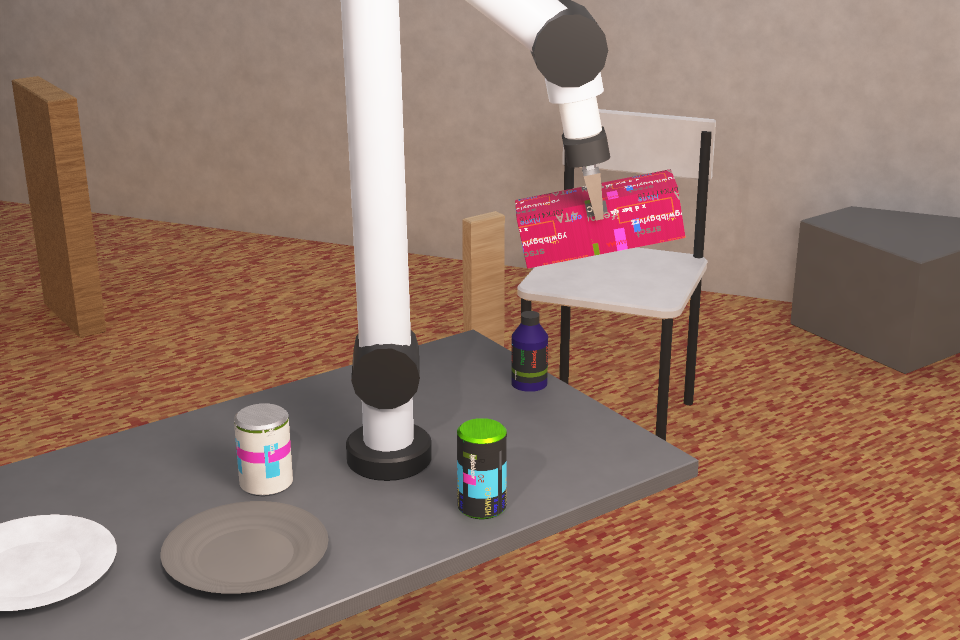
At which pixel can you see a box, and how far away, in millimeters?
(621,225), 1754 millimeters

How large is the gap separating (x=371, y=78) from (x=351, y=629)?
1.590 metres

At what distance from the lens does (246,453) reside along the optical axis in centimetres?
180.1

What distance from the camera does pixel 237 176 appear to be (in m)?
5.159

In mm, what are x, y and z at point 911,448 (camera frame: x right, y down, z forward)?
(1183, 352, 3631)

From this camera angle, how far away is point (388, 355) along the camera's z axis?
1.794 metres

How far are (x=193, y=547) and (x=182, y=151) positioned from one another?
3719 millimetres

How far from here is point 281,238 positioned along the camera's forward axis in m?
5.176

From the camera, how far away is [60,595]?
62.73 inches

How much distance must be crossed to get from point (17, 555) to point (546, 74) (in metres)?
0.910

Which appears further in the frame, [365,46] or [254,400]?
[254,400]

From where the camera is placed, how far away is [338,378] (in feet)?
7.100

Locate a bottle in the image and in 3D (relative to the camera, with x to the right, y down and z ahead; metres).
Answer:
[529, 354], at (0.078, 0.054, 2.092)

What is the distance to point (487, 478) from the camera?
5.718 ft

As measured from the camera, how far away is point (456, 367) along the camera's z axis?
2.201 metres

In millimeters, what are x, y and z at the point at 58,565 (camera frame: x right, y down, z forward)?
(-531, 309, 1669)

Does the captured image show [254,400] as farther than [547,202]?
Yes

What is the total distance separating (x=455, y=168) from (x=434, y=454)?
117.50 inches

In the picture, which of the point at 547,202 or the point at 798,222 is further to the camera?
the point at 798,222
